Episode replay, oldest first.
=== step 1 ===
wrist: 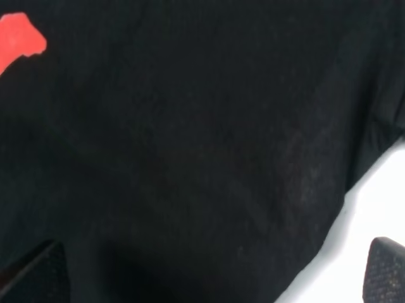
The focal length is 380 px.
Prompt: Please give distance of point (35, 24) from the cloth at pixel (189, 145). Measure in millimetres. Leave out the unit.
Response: 60

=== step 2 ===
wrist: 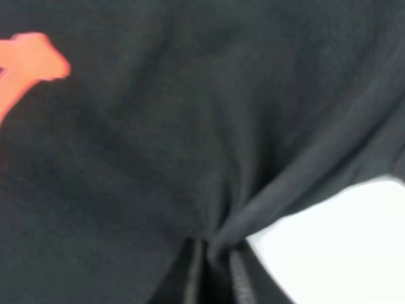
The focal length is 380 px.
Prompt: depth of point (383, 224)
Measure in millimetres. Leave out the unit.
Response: 118

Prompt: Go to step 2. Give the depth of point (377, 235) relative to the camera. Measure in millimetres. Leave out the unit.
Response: 118

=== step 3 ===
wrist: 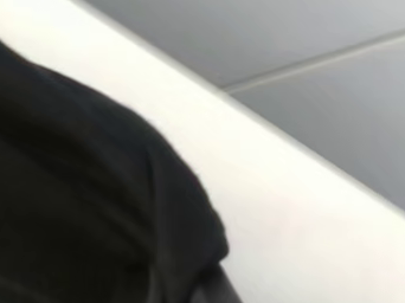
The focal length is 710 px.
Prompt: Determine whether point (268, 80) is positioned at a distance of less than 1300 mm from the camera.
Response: Yes.

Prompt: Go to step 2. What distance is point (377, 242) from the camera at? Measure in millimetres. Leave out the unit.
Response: 117

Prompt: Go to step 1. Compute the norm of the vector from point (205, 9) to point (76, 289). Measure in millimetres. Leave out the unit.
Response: 108

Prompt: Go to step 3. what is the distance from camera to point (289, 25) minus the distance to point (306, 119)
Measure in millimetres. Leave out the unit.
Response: -125

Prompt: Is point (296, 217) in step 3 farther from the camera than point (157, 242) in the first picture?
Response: Yes.

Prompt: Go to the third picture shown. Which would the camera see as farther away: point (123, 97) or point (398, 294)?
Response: point (398, 294)

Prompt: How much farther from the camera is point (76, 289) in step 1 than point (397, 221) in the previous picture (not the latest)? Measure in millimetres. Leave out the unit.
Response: 25

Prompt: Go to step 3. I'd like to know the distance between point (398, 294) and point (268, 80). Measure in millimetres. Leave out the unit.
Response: 190

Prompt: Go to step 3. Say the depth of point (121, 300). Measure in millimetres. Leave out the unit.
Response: 102

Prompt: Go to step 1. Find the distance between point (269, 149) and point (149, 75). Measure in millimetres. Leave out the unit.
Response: 45

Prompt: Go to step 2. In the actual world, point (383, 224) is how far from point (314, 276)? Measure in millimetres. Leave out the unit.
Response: 27

